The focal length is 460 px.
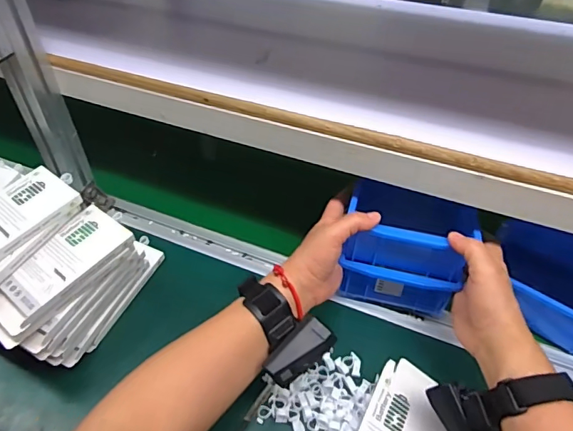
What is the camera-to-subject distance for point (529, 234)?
57.7 centimetres

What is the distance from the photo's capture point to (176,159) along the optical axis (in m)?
0.822

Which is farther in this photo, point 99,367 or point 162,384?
point 99,367

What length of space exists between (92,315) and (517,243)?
509 millimetres

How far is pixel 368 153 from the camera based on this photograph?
0.560 metres

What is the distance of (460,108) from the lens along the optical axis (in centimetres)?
66.1

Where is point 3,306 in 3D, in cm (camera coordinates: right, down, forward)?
(-28.3, 9.1, 43.2)

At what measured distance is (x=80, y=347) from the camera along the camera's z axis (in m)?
0.486

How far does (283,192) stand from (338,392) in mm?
518

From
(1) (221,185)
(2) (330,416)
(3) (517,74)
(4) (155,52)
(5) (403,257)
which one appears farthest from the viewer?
(1) (221,185)

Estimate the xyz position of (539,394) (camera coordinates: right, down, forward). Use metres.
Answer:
(0.199, 0.142, 0.385)

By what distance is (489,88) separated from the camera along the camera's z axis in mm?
632

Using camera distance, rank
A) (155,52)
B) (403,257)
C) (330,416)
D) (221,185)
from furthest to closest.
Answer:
(221,185) → (155,52) → (403,257) → (330,416)

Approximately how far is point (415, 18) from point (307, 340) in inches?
18.46

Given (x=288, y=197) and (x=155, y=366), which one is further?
(x=288, y=197)

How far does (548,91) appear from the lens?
59.1 cm

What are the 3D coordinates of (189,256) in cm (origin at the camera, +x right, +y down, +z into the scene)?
(-13.3, 5.5, 60.3)

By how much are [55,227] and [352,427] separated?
14.63 inches

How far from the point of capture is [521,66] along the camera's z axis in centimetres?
60.4

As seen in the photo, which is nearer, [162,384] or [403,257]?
[162,384]

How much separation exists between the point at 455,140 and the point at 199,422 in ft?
1.661

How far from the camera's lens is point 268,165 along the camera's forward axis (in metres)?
0.922

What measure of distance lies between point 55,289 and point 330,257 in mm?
277
